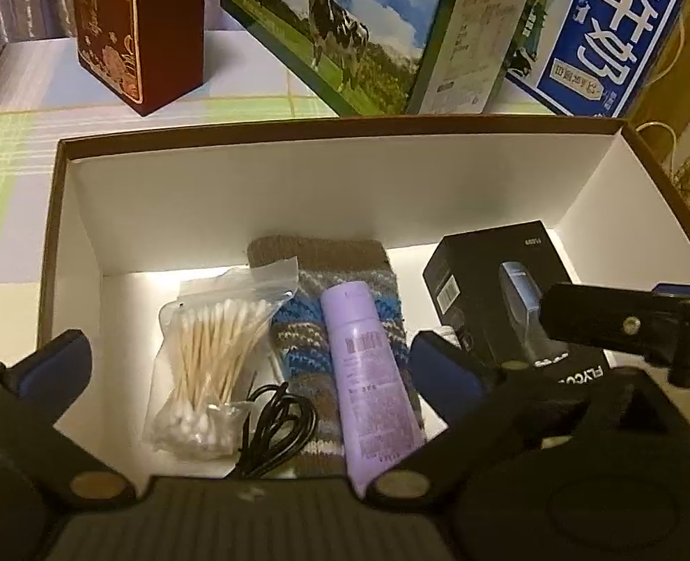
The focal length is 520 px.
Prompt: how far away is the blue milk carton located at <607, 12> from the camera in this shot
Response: 14.9 inches

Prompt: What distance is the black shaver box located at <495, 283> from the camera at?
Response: 11.7 inches

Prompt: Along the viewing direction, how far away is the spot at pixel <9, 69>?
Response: 14.7 inches

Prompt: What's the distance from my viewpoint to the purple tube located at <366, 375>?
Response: 10.1 inches

